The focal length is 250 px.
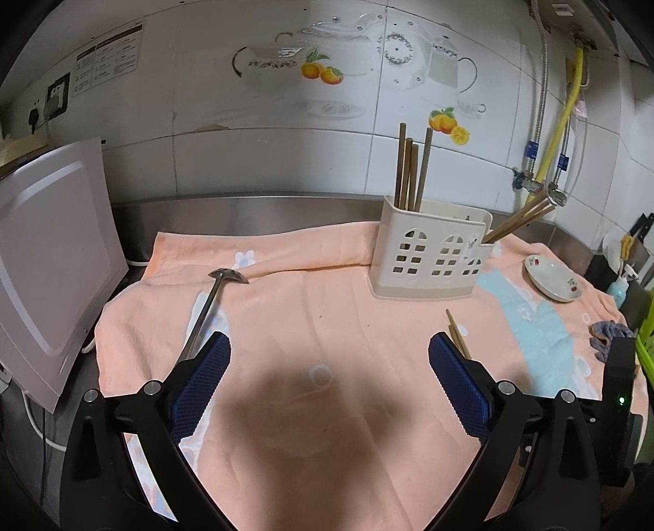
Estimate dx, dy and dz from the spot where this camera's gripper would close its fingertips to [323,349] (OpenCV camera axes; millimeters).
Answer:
(-6, 64, 152)

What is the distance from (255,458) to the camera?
16.4 centimetres

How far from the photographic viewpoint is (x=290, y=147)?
0.365 metres

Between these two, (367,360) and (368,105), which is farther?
(368,105)

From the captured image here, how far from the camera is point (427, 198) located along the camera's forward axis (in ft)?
1.481

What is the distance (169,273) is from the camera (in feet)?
1.093

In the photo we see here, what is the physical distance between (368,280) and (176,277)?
11.86 inches

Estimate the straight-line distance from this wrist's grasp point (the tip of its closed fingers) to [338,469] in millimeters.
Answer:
148

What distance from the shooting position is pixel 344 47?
0.922 feet

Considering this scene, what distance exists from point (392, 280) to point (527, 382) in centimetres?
26.0

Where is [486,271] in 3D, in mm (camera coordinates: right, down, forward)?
(348, 15, 479)

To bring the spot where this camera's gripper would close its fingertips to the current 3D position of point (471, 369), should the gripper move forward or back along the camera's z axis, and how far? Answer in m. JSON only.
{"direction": "back", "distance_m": 0.052}

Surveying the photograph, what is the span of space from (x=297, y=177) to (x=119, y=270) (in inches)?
13.46

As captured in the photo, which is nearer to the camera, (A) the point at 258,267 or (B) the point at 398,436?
(B) the point at 398,436

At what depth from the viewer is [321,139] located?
0.366 metres

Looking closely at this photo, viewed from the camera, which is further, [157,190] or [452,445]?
[157,190]

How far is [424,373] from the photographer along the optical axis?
0.855 feet

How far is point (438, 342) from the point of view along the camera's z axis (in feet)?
0.338

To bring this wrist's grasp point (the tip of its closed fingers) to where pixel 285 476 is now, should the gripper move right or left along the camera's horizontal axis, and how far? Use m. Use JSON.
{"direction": "left", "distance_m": 0.036}

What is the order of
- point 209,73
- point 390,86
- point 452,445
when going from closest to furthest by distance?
point 452,445
point 209,73
point 390,86

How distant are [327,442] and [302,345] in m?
0.121

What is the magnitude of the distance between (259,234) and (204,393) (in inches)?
13.75

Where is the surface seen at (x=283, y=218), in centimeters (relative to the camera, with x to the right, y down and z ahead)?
(-7.5, -7.4, 40.0)

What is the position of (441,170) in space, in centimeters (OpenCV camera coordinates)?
(21.5, -17.8, 42.4)

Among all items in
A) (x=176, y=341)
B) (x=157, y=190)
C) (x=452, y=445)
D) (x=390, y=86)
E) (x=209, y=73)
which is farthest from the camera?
(x=157, y=190)

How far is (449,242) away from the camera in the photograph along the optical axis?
32.2 centimetres

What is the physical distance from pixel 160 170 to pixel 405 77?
438mm
